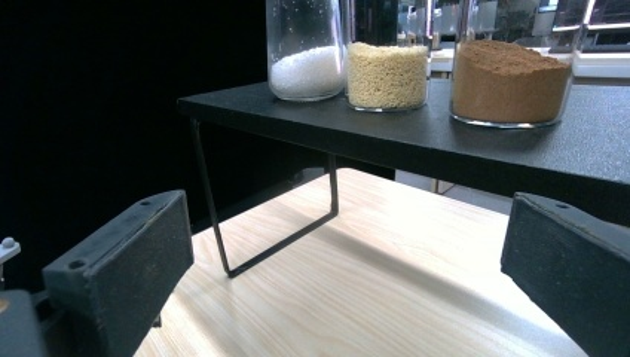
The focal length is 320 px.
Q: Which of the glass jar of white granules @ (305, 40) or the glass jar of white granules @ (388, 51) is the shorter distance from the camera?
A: glass jar of white granules @ (388, 51)
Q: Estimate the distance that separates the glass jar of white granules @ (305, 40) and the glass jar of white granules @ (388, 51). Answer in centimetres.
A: 7.1
